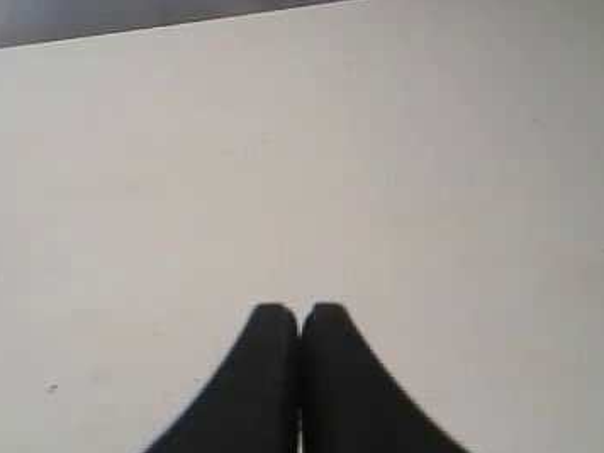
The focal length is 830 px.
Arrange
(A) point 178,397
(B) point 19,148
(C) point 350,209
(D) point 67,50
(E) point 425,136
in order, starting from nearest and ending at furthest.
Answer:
(A) point 178,397
(C) point 350,209
(E) point 425,136
(B) point 19,148
(D) point 67,50

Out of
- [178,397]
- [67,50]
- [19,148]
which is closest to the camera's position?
[178,397]

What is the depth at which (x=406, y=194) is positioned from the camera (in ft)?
1.496

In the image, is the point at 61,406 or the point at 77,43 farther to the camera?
the point at 77,43

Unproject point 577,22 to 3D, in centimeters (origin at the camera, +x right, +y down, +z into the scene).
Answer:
(19.6, -14.5, 59.5)

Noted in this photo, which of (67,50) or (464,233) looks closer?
(464,233)

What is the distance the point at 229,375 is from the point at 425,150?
40.6 cm

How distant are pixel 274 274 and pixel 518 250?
12.0 cm

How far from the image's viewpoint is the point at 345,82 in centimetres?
56.8

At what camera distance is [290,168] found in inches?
19.32

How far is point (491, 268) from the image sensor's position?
1.317ft

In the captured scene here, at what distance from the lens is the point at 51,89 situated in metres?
0.613

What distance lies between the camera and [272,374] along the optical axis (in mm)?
95

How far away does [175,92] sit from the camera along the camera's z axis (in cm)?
58.4

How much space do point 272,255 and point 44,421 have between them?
13.5 centimetres

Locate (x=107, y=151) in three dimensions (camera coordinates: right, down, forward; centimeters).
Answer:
(-12.4, -4.8, 53.0)

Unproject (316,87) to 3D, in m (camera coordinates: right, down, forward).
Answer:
(0.010, -0.095, 0.566)

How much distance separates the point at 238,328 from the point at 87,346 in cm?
7.1

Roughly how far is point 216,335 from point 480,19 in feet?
1.160

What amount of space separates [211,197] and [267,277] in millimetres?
82

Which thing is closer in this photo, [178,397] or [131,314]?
[178,397]

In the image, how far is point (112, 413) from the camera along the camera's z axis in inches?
14.10

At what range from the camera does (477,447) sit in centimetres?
32.4
